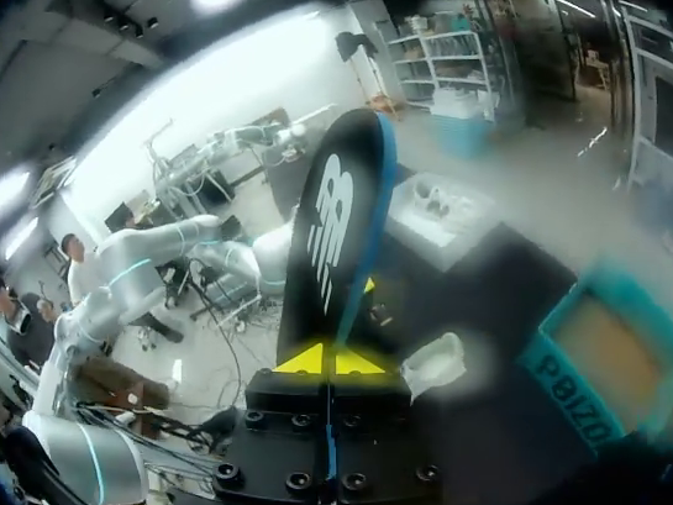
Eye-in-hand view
<question>What is the true 3D distance from point 455,106 to point 214,47?
a. 1.87 meters b. 3.86 meters</question>
<answer>b.</answer>
<question>I want to know how far point 214,326 is from the camera.
a. 4.53 meters b. 2.13 meters</question>
<answer>b.</answer>
<question>depth from camera for point 489,269
a. 0.66 meters b. 0.41 meters</question>
<answer>a.</answer>
<question>Which of the two, point 214,47 or point 501,387, is further from the camera?
a. point 214,47 b. point 501,387</question>
<answer>a.</answer>
<question>How do point 455,106 and point 546,283 compare, which is closer to the camera?
a. point 455,106 b. point 546,283</question>
<answer>b.</answer>
<question>i need the depth for point 199,105
a. 1.19 meters b. 3.42 meters c. 2.02 meters d. 5.80 meters</question>
<answer>b.</answer>
